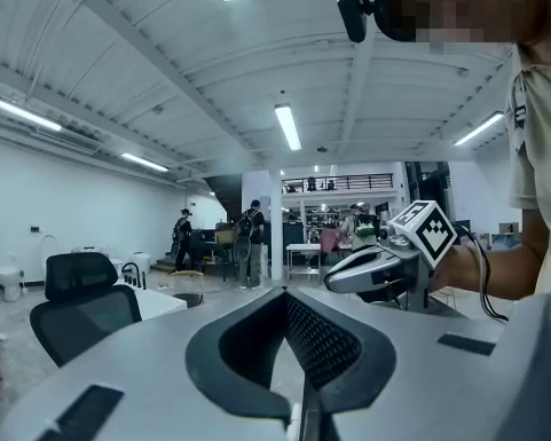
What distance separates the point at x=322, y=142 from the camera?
The point at x=322, y=142 sits about 125.2 inches away.
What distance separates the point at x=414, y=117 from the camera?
The point at x=414, y=117 sits about 82.6 inches away.
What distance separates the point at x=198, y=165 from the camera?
The point at x=198, y=165 sits about 165.8 inches away.
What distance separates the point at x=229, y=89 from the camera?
The point at x=229, y=89 sits about 71.4 inches away.
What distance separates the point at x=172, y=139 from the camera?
The point at x=172, y=139 sits about 116.8 inches away.
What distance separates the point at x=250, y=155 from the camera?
The point at x=250, y=155 sits about 140.8 inches away.
